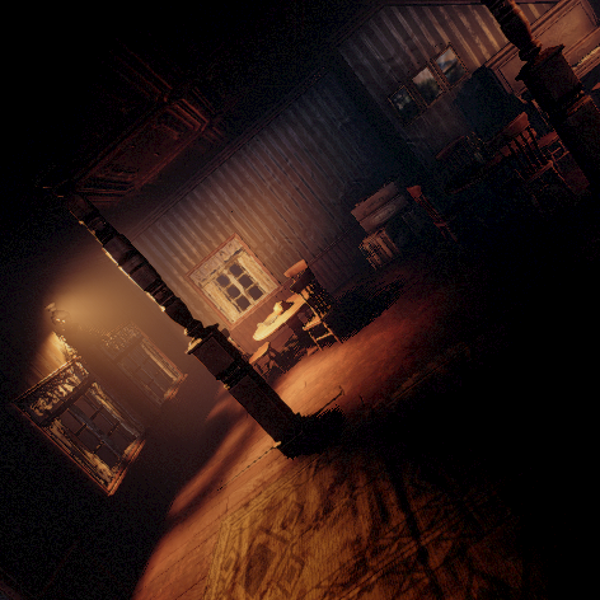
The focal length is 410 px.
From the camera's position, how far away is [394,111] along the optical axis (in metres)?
7.30

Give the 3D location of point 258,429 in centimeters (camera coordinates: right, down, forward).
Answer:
(-59, 182, 596)

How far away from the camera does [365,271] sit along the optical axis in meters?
8.85

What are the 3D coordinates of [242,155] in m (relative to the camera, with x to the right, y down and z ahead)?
(-1.26, -3.17, 8.72)

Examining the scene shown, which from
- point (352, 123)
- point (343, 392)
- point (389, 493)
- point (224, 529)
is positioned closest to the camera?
point (389, 493)

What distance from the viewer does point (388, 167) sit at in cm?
880

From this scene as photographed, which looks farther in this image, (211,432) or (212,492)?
(211,432)

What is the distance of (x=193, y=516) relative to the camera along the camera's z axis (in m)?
5.18

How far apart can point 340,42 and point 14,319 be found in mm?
6887

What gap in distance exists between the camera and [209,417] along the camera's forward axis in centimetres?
817

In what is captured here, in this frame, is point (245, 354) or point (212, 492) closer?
point (212, 492)

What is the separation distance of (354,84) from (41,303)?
677cm

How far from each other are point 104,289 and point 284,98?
5438 millimetres

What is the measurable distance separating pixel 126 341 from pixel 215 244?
280cm

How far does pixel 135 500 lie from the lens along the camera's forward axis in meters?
5.59

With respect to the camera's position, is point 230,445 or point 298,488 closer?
point 298,488

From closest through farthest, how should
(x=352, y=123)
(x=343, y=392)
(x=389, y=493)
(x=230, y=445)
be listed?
(x=389, y=493) → (x=343, y=392) → (x=230, y=445) → (x=352, y=123)

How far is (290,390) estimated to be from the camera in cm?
628

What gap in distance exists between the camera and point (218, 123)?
676 centimetres

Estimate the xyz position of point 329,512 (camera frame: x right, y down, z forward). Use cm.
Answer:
(25, 172, 341)

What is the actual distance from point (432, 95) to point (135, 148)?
5340mm

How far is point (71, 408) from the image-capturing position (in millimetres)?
5759

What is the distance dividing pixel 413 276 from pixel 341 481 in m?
3.80
